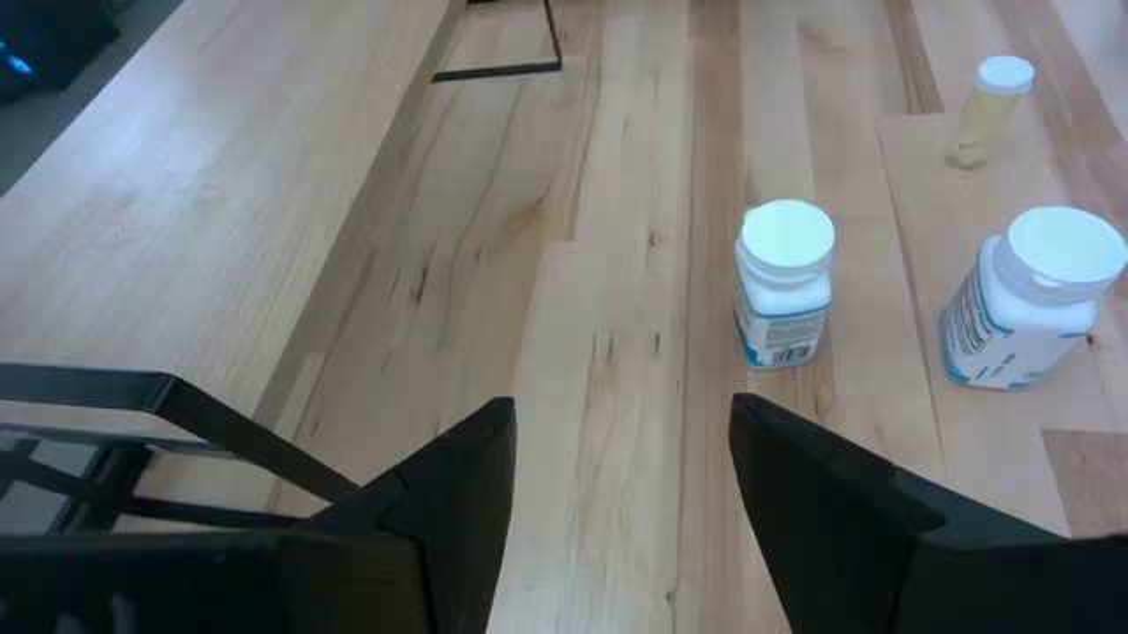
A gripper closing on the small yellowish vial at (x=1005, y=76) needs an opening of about 26mm.
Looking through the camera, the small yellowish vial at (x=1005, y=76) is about 303mm away.
